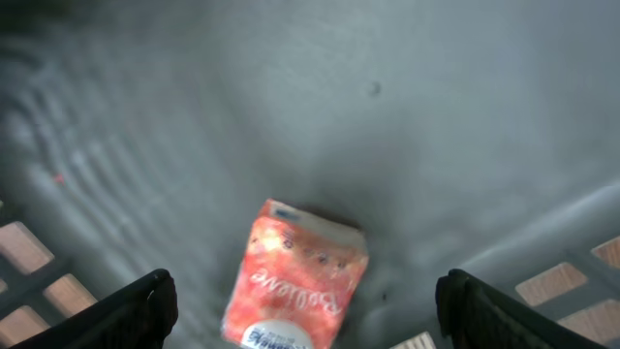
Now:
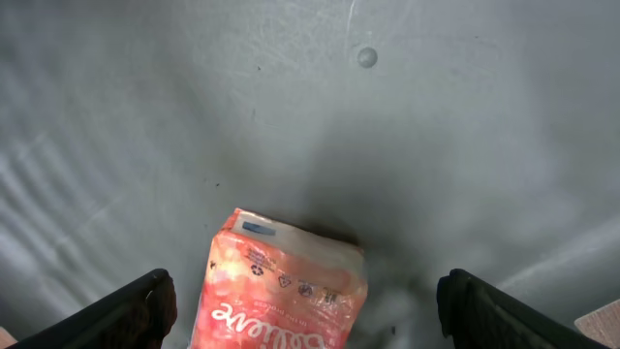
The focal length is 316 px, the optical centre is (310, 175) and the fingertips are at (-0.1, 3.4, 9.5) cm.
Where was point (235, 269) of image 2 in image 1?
[272, 243]
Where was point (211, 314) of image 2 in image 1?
[251, 277]
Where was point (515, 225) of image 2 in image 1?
[482, 215]
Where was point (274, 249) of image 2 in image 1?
[301, 230]
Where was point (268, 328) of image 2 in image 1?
[294, 287]
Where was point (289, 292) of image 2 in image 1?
[311, 261]
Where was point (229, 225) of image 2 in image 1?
[265, 211]
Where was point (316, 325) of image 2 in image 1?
[329, 285]
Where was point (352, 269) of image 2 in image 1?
[357, 246]
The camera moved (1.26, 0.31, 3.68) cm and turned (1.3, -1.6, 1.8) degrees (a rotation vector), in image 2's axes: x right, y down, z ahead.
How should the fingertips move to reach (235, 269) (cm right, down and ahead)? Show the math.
Same point in image 1: (272, 243)
Lens distortion: small
Corrected for the turn = (272, 243) rotated by (-1.3, 1.6, -1.8) degrees = (283, 251)
Shift in x = 283 - 235 = 48 px
Pixels from centre = 283 - 310 = -27 px
Depth = (focal length × move right - pixels from centre × move ahead) / shift = (316 × 1.26 - (-27) × 3.68) / 48 = (398.16 - (-99.36)) / 48 = 497.52 / 48 = 10.4 cm
Right of the camera = (x - centre x) × depth / focal length = (235 - 310) × 10.4 / 316 = -2.5 cm
Down from the camera = (y - centre y) × depth / focal length = (269 - 175) × 10.4 / 316 = 3.1 cm
From the fingertips = (right, down, depth) - fingertips = (-2.5, 3.1, 10.4) - (-0.1, 3.4, 9.5) = (-2.4, -0.3, 0.9) cm
Between the fingers? maybe
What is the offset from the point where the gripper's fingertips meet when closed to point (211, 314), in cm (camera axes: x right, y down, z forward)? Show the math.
Same point in image 1: (251, 277)
Lens distortion: small
Corrected for the turn = (251, 277) rotated by (-1.3, 1.6, -1.8) degrees = (263, 286)
Shift in x = 263 - 211 = 52 px
Pixels from centre = 263 - 310 = -47 px
Depth = (focal length × move right - pixels from centre × move ahead) / shift = (316 × 1.26 - (-47) × 3.68) / 52 = (398.16 - (-172.96)) / 52 = 571.12 / 52 = 11.0 cm
Right of the camera = (x - centre x) × depth / focal length = (211 - 310) × 11.0 / 316 = -3.4 cm
Down from the camera = (y - centre y) × depth / focal length = (314 - 175) × 11.0 / 316 = 4.8 cm
From the fingertips = (right, down, depth) - fingertips = (-3.4, 4.8, 11.0) - (-0.1, 3.4, 9.5) = (-3.3, 1.4, 1.5) cm
Between the fingers? no
